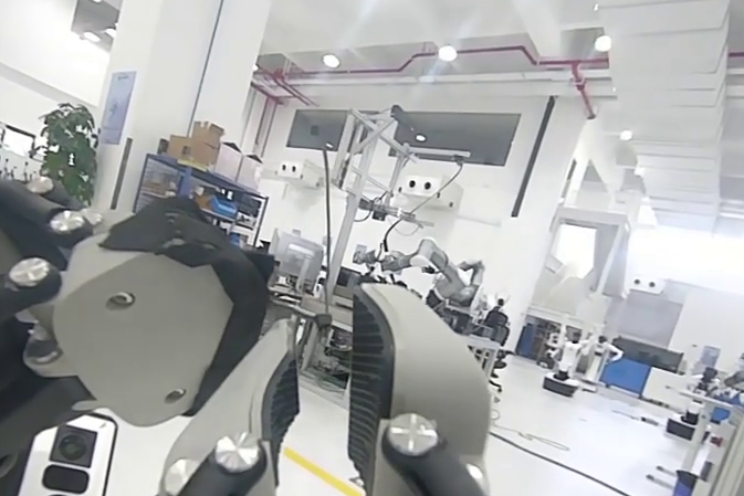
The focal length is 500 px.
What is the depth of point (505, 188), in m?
6.972
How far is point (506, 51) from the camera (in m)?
6.178
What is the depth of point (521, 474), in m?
3.431
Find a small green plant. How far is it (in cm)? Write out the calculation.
Pixel: (67, 128)
Endpoints: (35, 152), (95, 154)
Size in the image = sqrt((95 - 35)**2 + (154 - 152)**2) = 60 px
Physical size ~ 62.8 cm
Depth = focal length * physical size / size in the image = 500 * 62.8 / 60 = 523.3 cm
